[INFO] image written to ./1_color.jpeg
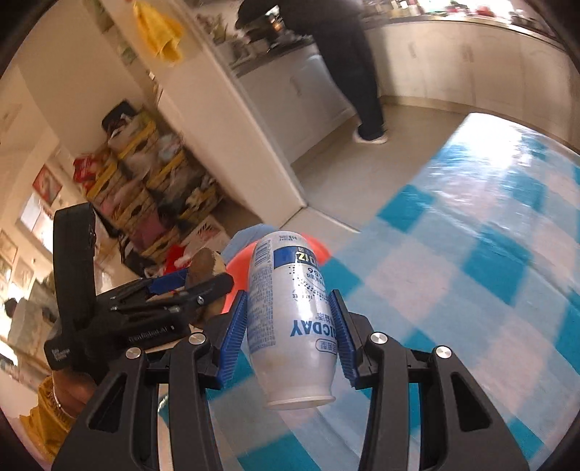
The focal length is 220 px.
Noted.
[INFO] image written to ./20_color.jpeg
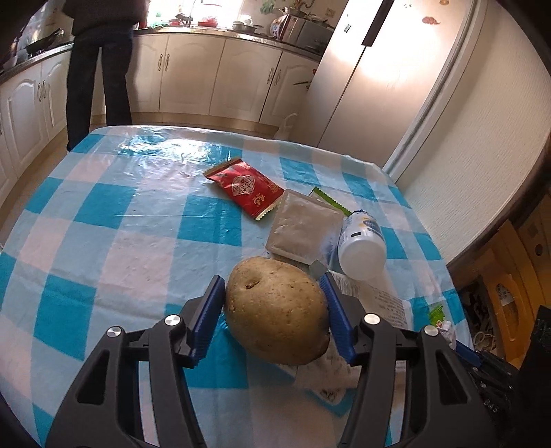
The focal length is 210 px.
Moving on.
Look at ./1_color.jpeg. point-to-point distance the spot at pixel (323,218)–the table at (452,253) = 37.3 inches
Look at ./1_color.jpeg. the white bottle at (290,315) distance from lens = 3.6 inches
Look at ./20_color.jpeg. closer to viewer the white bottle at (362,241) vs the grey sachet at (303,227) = the white bottle
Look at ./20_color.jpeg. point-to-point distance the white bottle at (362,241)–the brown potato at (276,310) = 3.6 inches
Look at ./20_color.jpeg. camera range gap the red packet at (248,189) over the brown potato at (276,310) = 4.8 inches
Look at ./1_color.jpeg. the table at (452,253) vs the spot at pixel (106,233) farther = the spot at pixel (106,233)
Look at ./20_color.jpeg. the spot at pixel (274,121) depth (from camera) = 61.5 inches
